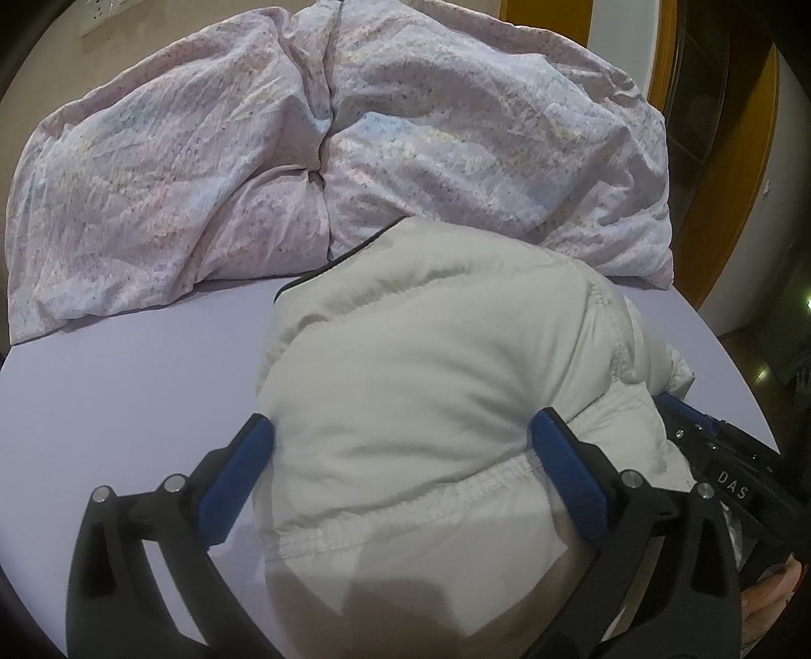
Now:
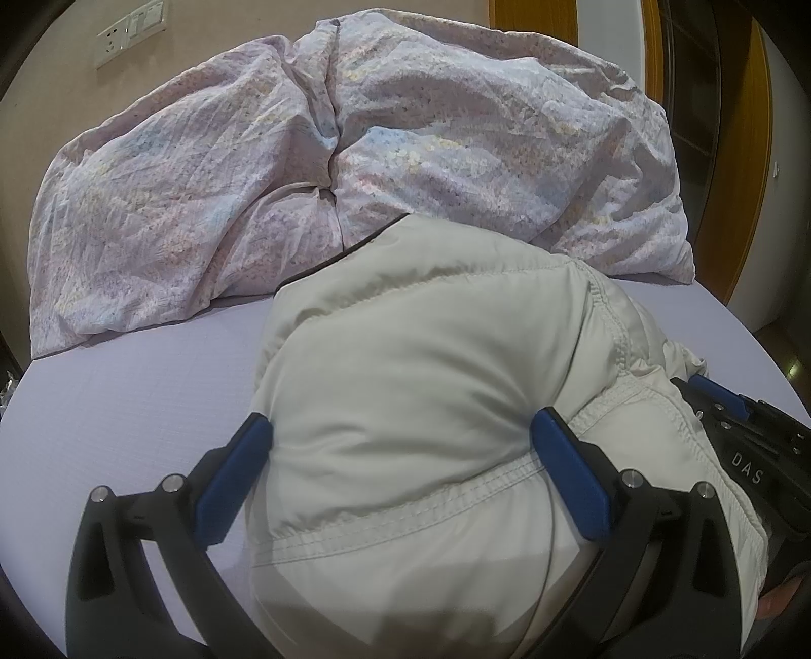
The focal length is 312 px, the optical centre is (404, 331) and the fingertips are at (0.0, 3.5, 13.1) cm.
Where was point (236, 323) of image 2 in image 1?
[222, 309]
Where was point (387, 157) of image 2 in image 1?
[382, 147]
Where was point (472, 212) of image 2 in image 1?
[462, 209]
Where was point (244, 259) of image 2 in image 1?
[230, 245]
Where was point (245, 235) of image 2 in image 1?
[231, 220]
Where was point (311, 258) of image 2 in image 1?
[298, 246]
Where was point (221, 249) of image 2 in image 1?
[206, 233]
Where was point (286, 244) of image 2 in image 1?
[273, 231]
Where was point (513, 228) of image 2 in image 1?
[501, 227]
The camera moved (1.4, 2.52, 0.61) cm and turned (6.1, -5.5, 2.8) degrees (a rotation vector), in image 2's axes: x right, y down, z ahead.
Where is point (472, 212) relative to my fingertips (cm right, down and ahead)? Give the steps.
Match in image 1: (462, 209)
Lens distortion: small
Corrected for the turn = (462, 209) rotated by (-6.1, 5.5, -2.8) degrees = (486, 240)
Parallax in y = 240 - 212 = 28 px
Pixels from centre = 240 - 331 = -91 px
Depth = (focal length * move down - pixels from centre * move ahead) / parallax = (312 * 2.52 - (-91) * 0.61) / 28 = (786.24 - (-55.51)) / 28 = 841.75 / 28 = 30.1 cm
Right of the camera ≈ 7.1 cm
Down from the camera ≈ -12.3 cm
Offset = (right, down, depth) - fingertips = (7.1, -12.3, 30.1) - (0.0, 3.5, 13.1) = (7.1, -15.8, 17.0) cm
Between the fingers? no
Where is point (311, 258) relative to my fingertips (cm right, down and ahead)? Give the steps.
Match in image 1: (298, 246)
Lens distortion: too large to triangulate
Depth by eye ≈ 30.7 cm
Right of the camera ≈ -9.5 cm
Down from the camera ≈ -7.5 cm
Offset = (right, down, depth) - fingertips = (-9.5, -7.5, 30.7) - (0.0, 3.5, 13.1) = (-9.5, -11.0, 17.6) cm
Between the fingers? no
